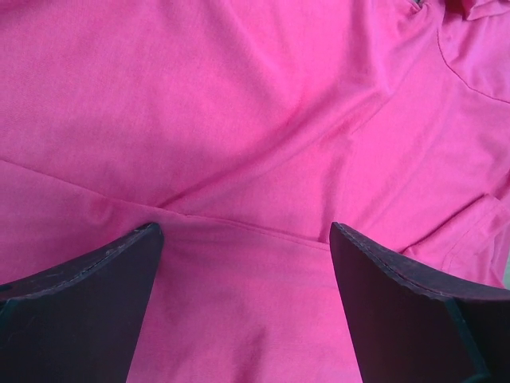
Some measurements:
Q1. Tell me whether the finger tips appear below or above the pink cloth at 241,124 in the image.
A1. Below.

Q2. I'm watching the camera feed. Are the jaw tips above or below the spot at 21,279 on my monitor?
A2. Above.

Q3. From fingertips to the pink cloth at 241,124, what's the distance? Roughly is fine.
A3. Approx. 6 cm.

